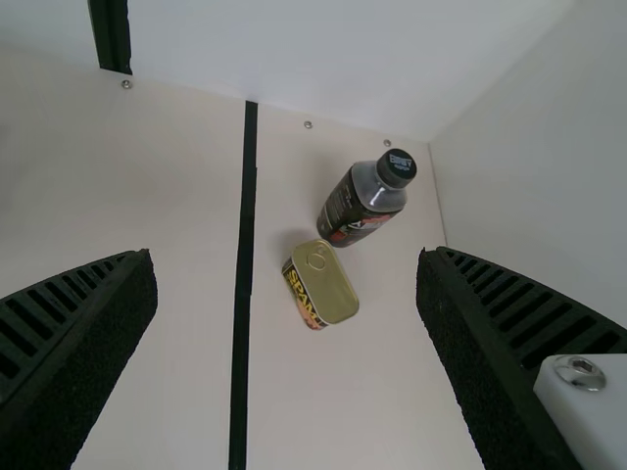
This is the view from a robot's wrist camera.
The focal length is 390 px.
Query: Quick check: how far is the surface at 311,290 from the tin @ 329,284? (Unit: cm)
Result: approximately 2.4 centimetres
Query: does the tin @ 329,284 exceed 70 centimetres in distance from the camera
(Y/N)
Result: N
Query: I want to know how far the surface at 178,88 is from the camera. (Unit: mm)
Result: approximately 536 millimetres
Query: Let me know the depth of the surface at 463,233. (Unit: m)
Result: approximately 0.572 metres
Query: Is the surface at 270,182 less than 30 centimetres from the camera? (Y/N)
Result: N
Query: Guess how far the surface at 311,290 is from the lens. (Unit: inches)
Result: approximately 17.1 inches
